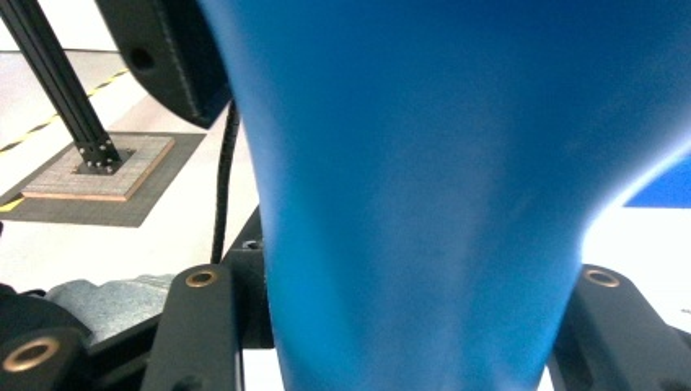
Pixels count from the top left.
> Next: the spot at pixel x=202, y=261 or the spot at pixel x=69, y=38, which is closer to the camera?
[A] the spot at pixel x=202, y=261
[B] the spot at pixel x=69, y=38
[A] the spot at pixel x=202, y=261
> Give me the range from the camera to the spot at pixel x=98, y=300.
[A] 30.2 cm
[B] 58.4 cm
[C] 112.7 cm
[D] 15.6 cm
[A] 30.2 cm
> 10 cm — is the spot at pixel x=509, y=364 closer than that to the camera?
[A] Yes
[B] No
[A] Yes
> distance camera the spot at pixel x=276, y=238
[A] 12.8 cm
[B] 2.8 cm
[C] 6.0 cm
[C] 6.0 cm
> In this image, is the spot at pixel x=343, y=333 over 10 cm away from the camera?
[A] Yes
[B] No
[B] No
